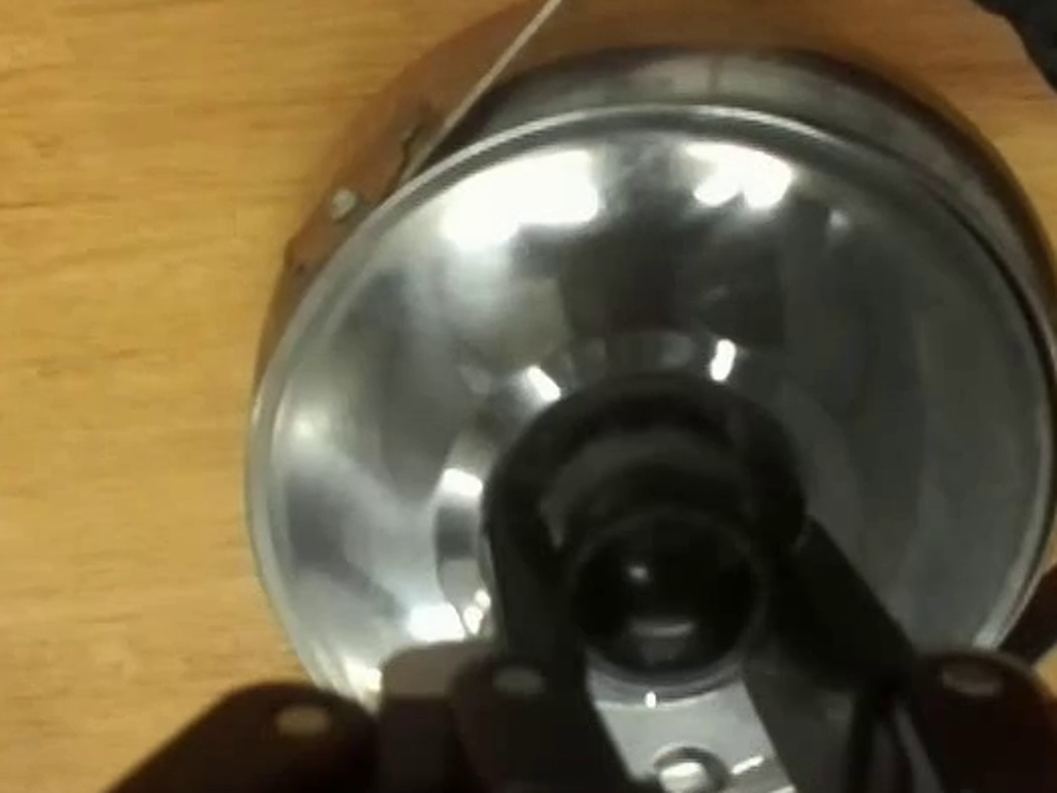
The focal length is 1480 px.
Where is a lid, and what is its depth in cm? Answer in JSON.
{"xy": [642, 241], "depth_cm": 16.9}
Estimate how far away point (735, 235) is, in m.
0.168
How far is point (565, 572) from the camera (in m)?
0.153
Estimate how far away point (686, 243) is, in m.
0.169
